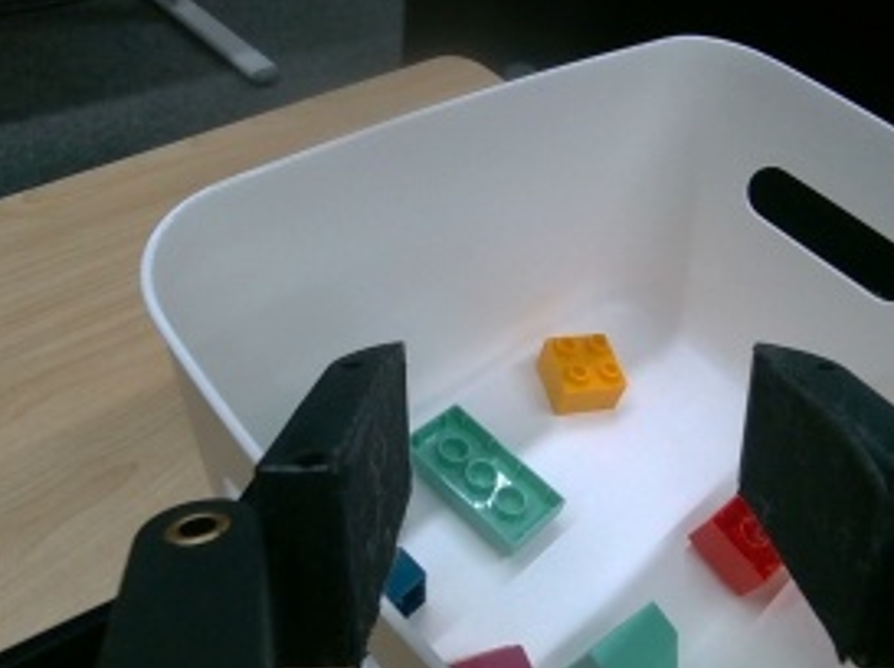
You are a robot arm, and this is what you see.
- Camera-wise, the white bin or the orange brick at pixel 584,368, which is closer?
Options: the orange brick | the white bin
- the white bin
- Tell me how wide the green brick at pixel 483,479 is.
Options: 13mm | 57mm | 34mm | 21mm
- 34mm
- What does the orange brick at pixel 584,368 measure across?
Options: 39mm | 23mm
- 39mm
